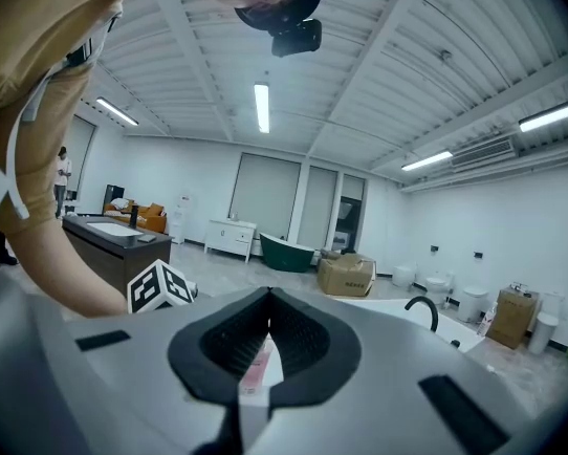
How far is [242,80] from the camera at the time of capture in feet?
5.281

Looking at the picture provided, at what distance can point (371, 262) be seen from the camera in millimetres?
2520

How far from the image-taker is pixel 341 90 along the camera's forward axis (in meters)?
1.564

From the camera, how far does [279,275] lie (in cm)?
299.7

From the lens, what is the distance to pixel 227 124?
2.702 m

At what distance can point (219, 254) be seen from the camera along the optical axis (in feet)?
11.053

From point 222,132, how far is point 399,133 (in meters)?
3.766

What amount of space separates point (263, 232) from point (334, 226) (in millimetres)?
1786

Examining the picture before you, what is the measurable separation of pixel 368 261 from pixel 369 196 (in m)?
2.124

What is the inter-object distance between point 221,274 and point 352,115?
3336mm

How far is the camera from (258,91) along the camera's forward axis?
1489 mm

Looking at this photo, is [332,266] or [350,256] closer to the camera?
[332,266]

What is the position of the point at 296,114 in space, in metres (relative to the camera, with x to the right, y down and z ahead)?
(0.209, -1.712, 2.067)

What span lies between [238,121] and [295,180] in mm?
1911

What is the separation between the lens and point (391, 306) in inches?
43.47

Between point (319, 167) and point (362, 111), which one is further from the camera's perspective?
point (319, 167)

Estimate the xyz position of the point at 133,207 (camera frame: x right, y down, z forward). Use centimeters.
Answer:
(-116.9, -13.7, 92.0)

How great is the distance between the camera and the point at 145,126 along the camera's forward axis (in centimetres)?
283.4

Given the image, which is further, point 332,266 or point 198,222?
point 198,222

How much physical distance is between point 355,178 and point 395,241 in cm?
210.2

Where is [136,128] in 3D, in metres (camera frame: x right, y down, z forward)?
(-4.138, -2.732, 2.851)
